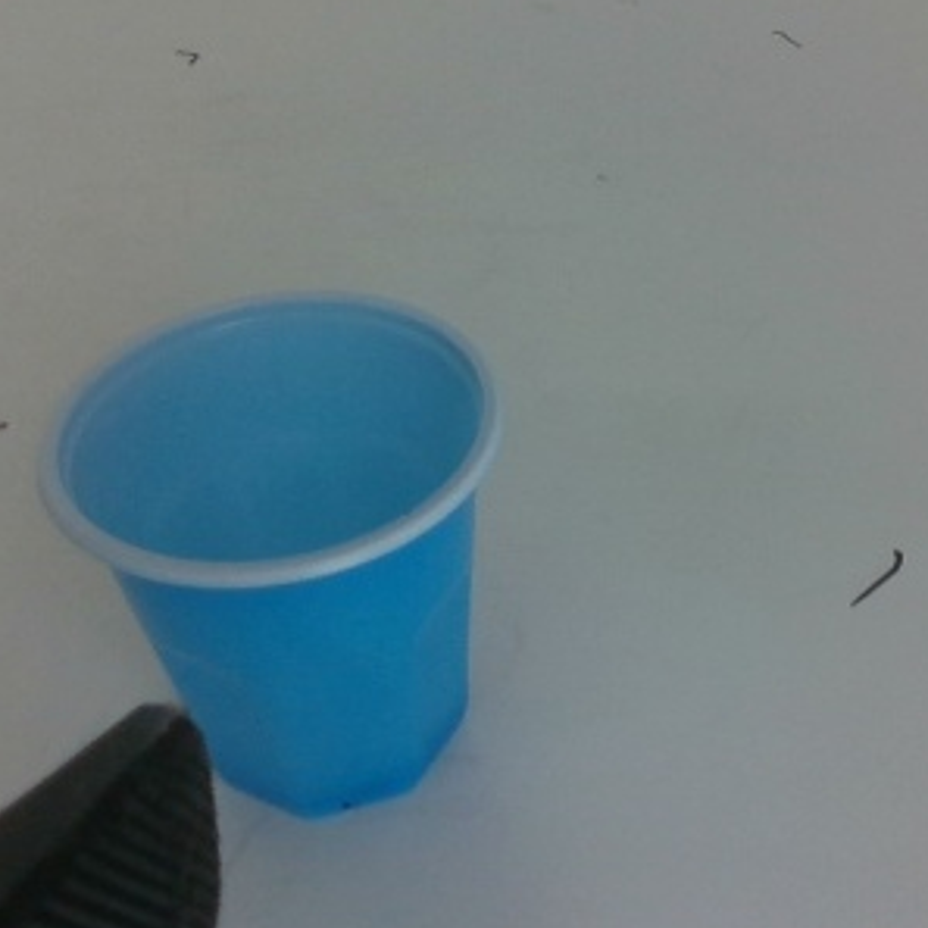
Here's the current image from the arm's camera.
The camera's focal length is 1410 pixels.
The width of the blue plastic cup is 2.6 in.
